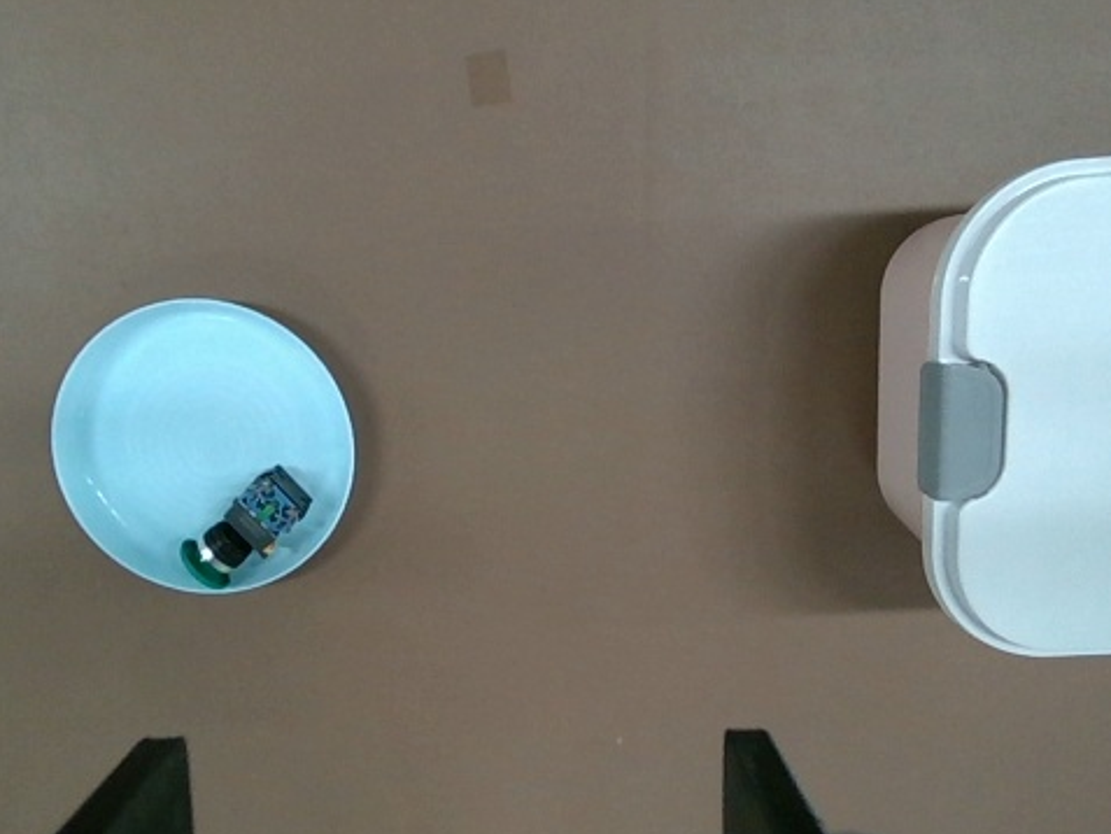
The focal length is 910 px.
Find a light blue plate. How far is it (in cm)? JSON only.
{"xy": [194, 394], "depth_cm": 55.9}
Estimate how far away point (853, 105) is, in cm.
52.9
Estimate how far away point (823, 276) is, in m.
0.55
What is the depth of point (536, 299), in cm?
55.1
